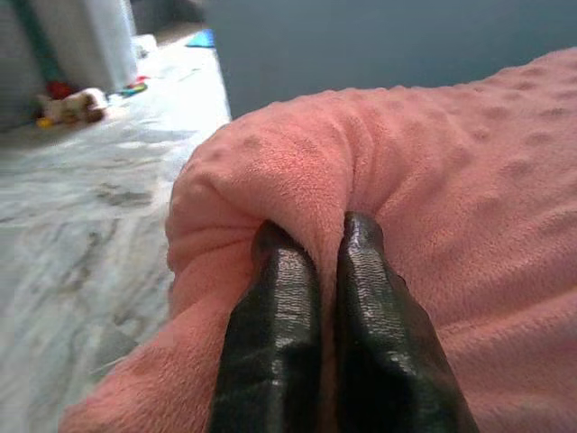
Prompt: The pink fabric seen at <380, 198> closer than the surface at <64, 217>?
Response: Yes

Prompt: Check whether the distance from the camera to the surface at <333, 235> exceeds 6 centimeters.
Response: Yes

